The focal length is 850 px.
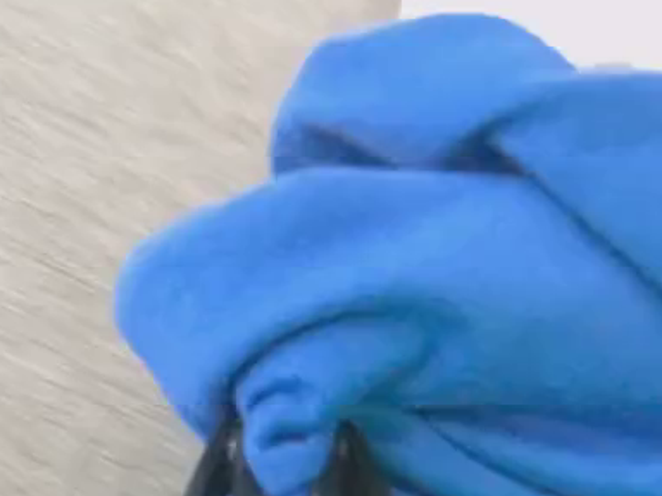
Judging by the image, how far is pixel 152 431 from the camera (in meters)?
0.152

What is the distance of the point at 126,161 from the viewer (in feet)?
0.582

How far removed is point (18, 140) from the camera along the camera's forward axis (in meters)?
0.176

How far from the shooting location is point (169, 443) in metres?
0.151

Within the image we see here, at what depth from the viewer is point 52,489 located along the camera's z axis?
0.144 meters

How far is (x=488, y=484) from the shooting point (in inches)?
3.94

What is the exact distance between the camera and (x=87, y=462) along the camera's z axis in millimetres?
147

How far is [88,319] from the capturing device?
0.524ft

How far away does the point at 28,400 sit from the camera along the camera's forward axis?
0.150m
